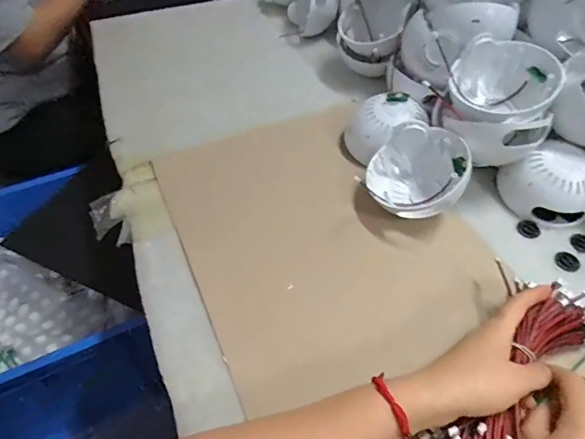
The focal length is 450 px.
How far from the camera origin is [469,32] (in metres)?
0.543

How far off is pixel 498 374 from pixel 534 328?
76 millimetres

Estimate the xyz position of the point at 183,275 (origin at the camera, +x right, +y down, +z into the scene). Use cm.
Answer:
(-11.4, 5.9, 46.9)

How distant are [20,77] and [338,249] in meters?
0.767

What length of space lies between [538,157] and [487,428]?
0.313 metres

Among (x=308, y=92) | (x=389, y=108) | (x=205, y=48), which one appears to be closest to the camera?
(x=389, y=108)

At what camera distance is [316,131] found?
24.76 inches

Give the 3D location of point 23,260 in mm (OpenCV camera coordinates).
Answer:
(-536, 81, 888)

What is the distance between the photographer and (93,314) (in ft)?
2.858

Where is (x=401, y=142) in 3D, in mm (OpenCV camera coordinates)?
(131, -93, 536)

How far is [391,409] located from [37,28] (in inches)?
32.99

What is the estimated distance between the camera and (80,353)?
668mm

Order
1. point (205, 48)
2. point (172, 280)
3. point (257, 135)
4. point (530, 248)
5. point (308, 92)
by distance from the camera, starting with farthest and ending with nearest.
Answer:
point (205, 48) > point (308, 92) > point (257, 135) > point (530, 248) > point (172, 280)

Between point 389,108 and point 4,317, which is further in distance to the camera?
point 4,317

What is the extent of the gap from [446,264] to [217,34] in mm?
619

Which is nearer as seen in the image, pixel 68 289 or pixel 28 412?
pixel 28 412

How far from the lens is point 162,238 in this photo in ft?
1.647

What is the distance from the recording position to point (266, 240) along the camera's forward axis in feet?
1.692

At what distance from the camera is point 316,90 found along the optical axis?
0.772 meters

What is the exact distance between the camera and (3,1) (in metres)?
0.767

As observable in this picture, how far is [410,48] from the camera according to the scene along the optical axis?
583 millimetres

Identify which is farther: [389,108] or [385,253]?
[389,108]

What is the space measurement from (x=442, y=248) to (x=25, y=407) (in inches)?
24.16
